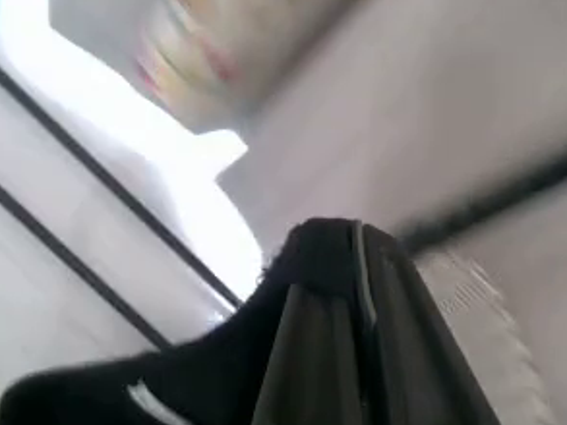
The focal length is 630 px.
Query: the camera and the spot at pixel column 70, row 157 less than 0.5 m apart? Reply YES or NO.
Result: NO
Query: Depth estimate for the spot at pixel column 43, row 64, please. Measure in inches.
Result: Estimated at 40.2 in.
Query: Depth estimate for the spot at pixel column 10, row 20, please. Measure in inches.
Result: Its depth is about 40.3 in.
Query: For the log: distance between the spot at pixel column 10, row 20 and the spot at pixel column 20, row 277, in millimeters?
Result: The distance is about 428 mm.
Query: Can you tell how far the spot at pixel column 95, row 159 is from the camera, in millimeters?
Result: Approximately 999 mm.
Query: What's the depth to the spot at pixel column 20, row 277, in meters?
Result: That's 0.891 m.
